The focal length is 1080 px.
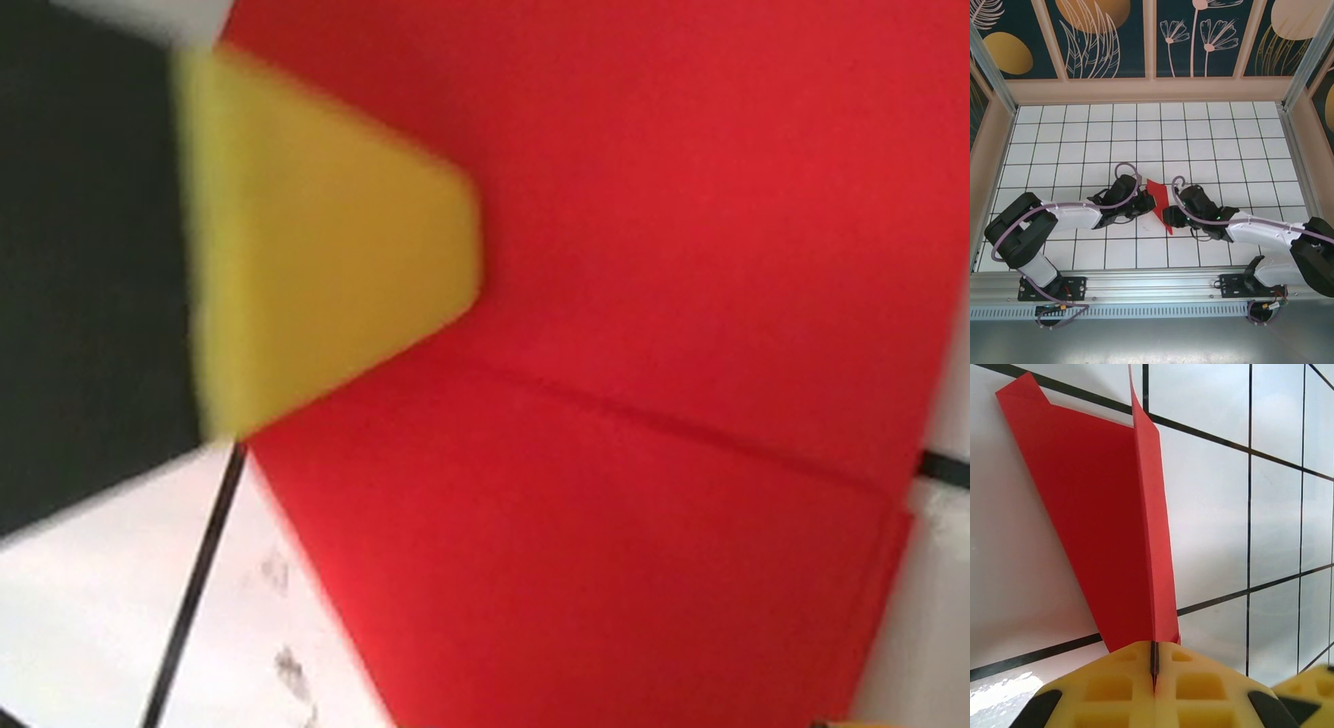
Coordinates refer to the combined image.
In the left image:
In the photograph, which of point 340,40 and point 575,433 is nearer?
point 575,433

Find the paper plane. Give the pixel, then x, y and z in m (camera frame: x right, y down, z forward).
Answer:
[686, 136], at (0.030, -0.034, 0.157)

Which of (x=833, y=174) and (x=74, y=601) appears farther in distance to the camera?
(x=74, y=601)

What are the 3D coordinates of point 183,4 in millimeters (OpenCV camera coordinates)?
(-61, -73, 226)

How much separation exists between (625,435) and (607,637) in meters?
0.03

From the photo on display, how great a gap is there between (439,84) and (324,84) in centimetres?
2.4

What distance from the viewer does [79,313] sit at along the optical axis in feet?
0.31

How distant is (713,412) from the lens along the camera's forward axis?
5.81 inches

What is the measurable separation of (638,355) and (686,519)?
0.03 m

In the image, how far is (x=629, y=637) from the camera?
0.483ft

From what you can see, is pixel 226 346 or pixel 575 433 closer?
pixel 226 346

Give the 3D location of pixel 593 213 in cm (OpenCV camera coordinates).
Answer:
(1.7, -2.3, 16.3)

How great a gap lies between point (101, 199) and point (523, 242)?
8.4 centimetres

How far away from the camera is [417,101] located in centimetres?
18.2

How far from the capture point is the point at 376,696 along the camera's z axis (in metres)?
0.17

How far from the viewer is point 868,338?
0.456 feet

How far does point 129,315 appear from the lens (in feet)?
0.31

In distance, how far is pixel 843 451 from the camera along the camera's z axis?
138 mm
